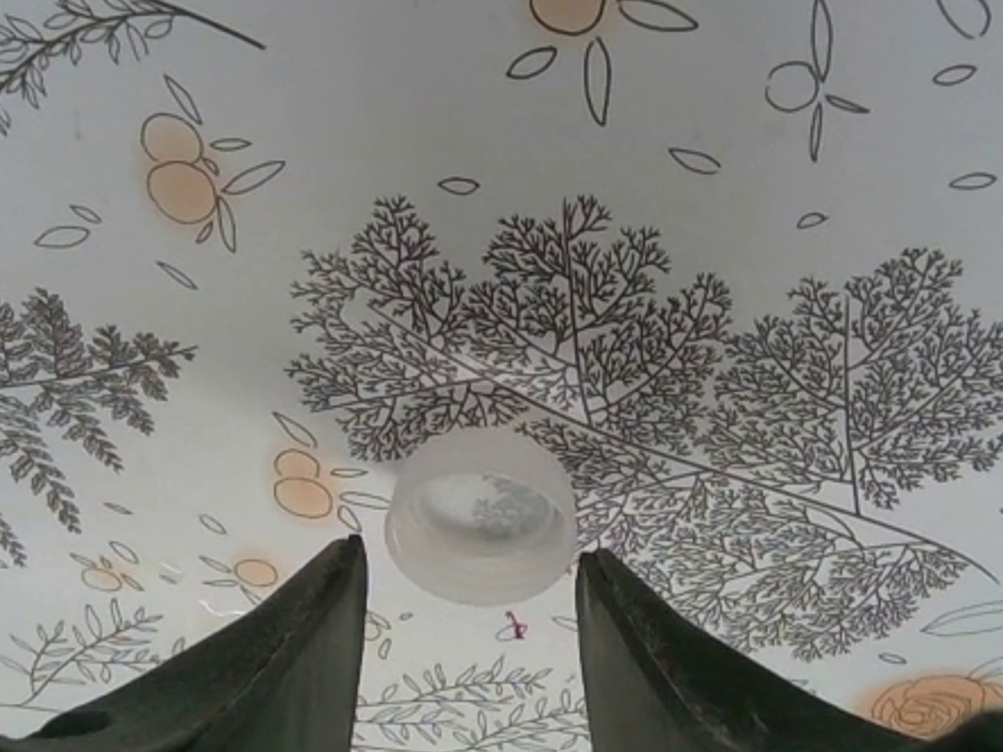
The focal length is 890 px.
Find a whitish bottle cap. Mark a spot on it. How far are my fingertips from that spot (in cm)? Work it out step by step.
Where the fingertips would meet: at (469, 562), depth ≈ 14.9 cm
Whitish bottle cap: at (483, 506), depth ≈ 16.2 cm
Ahead = object depth − fingertip depth = 16.2 − 14.9 = 1.3 cm
Right of the fingertips ≈ 0.2 cm
Down from the fingertips ≈ -0.8 cm
Distance = √(ahead² + right² + down²) = √(1.3² + 0.2² + (-0.8)²) = 1.5 cm
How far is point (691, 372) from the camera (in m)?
0.144
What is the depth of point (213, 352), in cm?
14.8
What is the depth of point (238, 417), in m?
0.156
